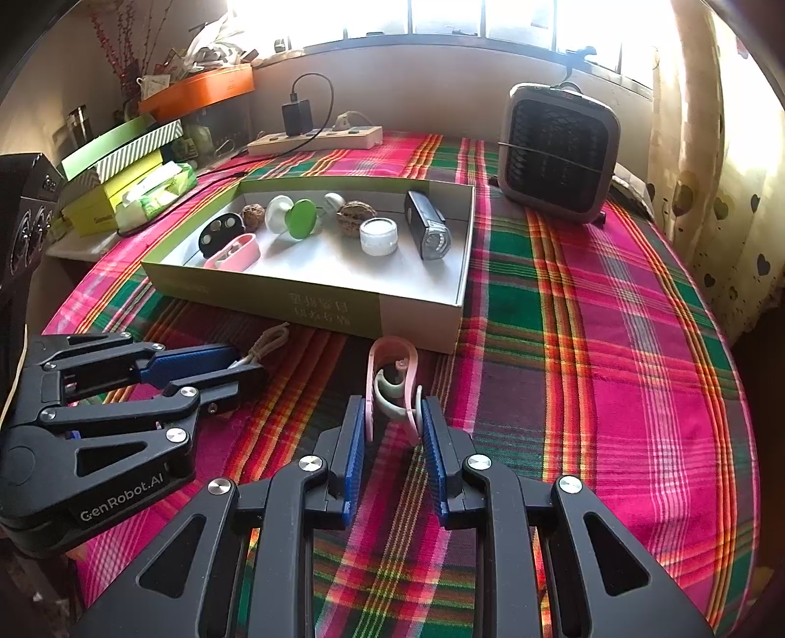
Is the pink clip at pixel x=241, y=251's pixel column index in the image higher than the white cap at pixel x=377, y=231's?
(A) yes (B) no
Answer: B
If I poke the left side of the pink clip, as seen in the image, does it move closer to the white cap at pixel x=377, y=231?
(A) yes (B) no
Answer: A
